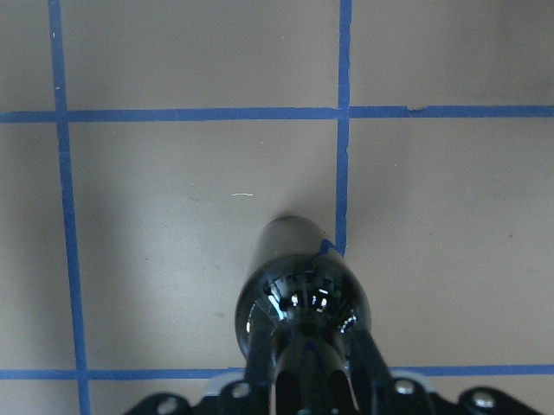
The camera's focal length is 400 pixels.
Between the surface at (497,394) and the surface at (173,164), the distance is 30 centimeters.
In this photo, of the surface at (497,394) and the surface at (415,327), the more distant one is the surface at (415,327).
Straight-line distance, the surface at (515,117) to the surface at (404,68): 10 centimeters.
